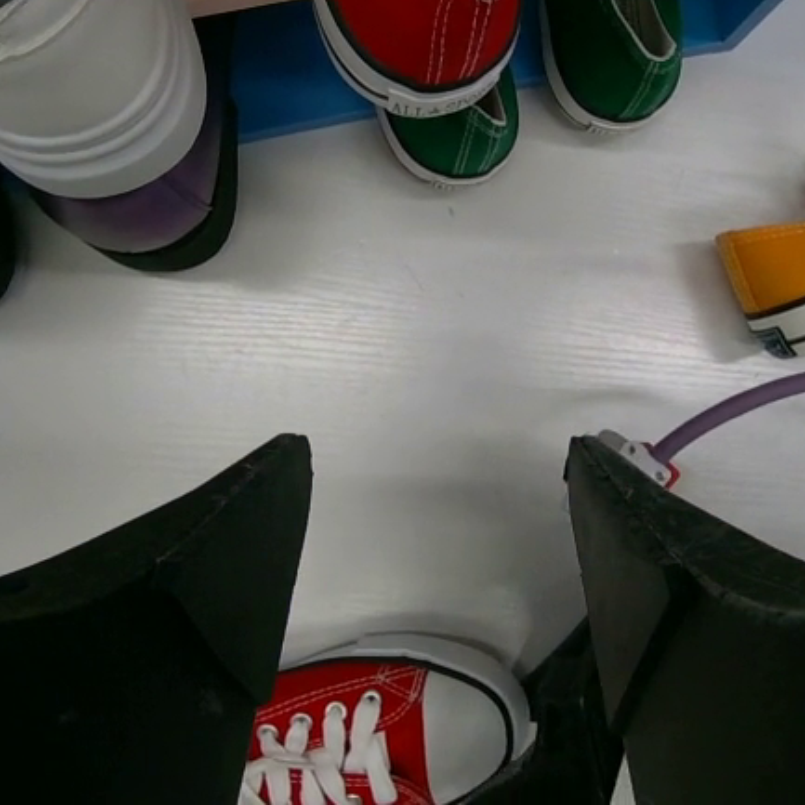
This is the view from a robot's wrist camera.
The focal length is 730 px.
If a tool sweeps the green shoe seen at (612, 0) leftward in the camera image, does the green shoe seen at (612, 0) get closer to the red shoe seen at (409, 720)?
Yes.

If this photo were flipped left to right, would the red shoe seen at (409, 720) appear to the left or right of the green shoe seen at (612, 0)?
Right.

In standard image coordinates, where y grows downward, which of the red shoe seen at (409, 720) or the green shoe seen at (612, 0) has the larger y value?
The red shoe.

